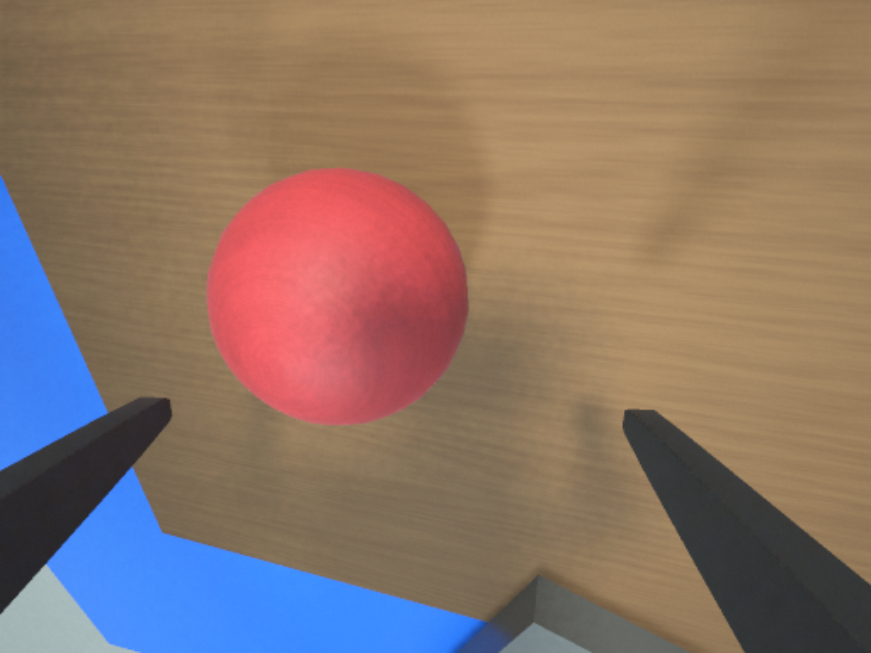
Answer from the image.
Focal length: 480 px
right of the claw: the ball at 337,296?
Nope.
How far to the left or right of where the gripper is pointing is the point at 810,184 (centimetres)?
10.0 cm right.
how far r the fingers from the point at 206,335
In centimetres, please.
12.1 cm.
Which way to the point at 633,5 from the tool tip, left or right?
Right.
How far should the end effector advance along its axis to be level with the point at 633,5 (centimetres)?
2.6 cm.
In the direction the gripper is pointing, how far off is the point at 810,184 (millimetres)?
22 mm.
